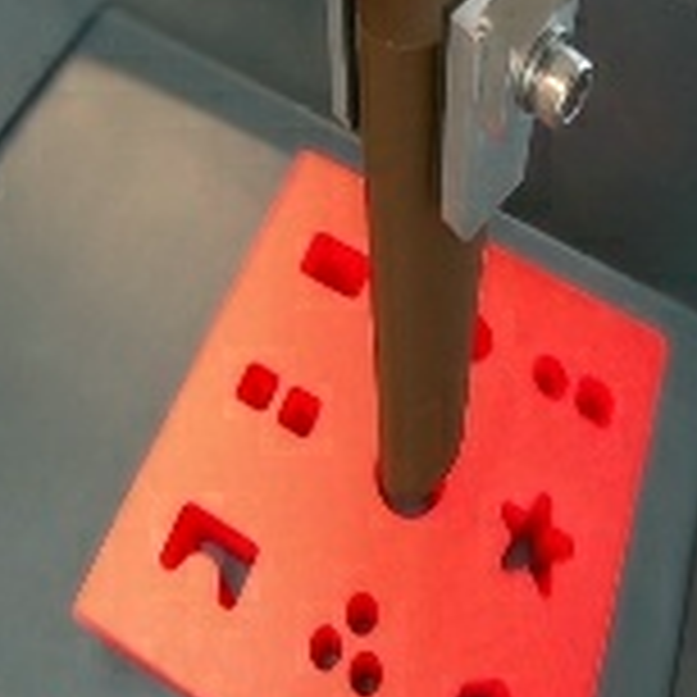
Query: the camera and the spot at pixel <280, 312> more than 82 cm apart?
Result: No.
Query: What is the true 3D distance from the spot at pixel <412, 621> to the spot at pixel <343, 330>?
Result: Approx. 12.0 cm.
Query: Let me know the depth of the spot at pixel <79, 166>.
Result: Approx. 49.1 cm.
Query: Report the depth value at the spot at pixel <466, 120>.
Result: Approx. 12.5 cm.
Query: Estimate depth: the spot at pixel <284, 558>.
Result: Approx. 34.8 cm.
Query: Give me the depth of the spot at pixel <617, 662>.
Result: Approx. 37.9 cm.
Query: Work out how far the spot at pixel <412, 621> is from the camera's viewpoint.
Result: Approx. 33.8 cm.
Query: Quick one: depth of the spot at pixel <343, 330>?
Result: Approx. 39.1 cm.
